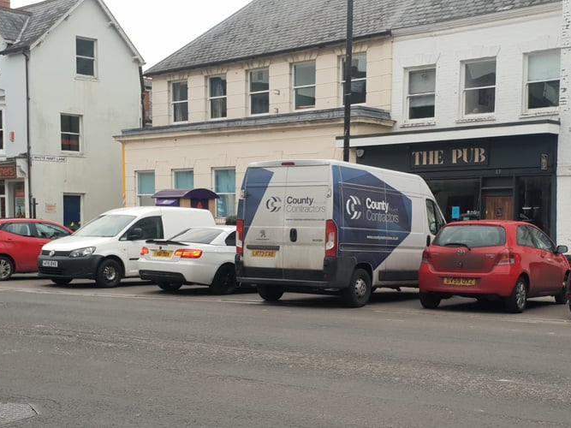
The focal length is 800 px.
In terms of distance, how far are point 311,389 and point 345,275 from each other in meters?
6.80

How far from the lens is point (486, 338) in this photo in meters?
10.5

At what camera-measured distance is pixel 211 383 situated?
7.49 m

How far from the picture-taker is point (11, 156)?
35393 millimetres

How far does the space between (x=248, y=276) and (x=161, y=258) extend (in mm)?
2723

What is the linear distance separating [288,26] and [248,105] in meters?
3.24

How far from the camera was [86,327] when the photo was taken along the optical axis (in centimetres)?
1097

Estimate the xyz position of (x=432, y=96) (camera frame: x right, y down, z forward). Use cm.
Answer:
(461, -368, 2519)

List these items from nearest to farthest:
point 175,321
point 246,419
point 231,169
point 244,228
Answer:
point 246,419
point 175,321
point 244,228
point 231,169

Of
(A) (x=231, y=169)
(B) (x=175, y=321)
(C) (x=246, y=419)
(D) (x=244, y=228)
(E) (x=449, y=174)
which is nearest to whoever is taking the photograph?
(C) (x=246, y=419)

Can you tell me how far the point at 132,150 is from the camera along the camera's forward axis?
32.4 m

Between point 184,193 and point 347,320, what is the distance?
16310mm

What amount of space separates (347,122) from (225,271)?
576 cm

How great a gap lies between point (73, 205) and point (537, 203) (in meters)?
22.1

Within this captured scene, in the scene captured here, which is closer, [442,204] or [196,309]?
[196,309]

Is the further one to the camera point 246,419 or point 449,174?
point 449,174

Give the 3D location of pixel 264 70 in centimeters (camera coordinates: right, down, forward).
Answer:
(-75, -525, 2945)

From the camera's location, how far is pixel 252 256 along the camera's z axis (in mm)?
14639

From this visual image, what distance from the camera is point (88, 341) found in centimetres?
983

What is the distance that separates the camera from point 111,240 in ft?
60.7

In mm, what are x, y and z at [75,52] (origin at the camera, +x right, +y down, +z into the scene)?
(-9598, -7384, 36777)

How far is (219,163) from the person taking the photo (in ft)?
96.4

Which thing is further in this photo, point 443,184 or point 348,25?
point 443,184
